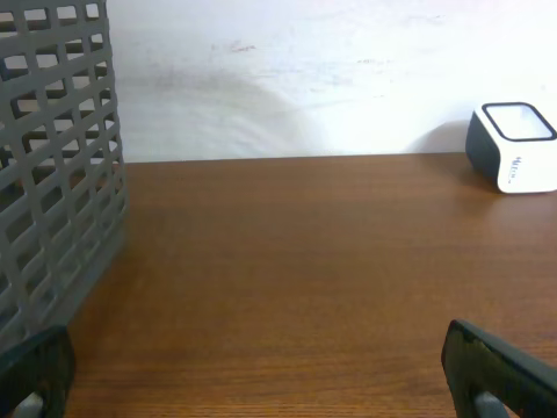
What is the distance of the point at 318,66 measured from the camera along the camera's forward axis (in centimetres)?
56.1

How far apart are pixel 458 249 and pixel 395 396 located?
0.656ft

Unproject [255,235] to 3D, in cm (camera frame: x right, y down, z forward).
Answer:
(-2.6, 3.0, 43.4)

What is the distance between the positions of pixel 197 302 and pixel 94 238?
11.1 cm

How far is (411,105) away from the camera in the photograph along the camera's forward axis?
0.592 meters

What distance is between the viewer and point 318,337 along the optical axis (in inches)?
12.13

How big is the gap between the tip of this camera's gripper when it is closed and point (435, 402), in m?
0.222

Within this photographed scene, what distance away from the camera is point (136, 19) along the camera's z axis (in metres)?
0.521

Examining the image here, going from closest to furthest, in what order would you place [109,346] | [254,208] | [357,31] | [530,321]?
[109,346] → [530,321] → [254,208] → [357,31]

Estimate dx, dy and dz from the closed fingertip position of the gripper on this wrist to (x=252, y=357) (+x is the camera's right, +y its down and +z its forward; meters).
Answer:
(-0.015, 0.081, 0.196)

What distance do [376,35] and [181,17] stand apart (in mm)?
277

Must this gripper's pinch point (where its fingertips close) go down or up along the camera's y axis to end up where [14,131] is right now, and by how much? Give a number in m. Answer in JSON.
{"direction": "up", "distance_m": 0.080}

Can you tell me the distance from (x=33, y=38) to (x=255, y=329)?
0.860 feet

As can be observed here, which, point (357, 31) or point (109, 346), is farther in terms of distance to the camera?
point (357, 31)

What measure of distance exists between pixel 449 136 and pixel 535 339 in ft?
1.287

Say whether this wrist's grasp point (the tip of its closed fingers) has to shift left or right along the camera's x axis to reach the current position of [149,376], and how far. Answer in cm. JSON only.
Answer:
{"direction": "left", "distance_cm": 9.2}

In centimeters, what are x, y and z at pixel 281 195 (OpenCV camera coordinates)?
(0.3, -1.8, 51.2)

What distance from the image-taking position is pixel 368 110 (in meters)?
0.596

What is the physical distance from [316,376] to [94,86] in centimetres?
28.7

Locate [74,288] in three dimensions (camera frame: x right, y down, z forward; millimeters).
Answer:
(-174, 68, 312)

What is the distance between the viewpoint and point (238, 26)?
0.529 m

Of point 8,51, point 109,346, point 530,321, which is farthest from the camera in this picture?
point 530,321

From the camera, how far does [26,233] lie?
0.765 feet

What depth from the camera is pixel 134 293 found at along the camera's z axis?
354 mm

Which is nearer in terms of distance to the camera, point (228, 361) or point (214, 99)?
point (228, 361)

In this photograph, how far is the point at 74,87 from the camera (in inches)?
10.94

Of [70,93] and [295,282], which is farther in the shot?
[295,282]
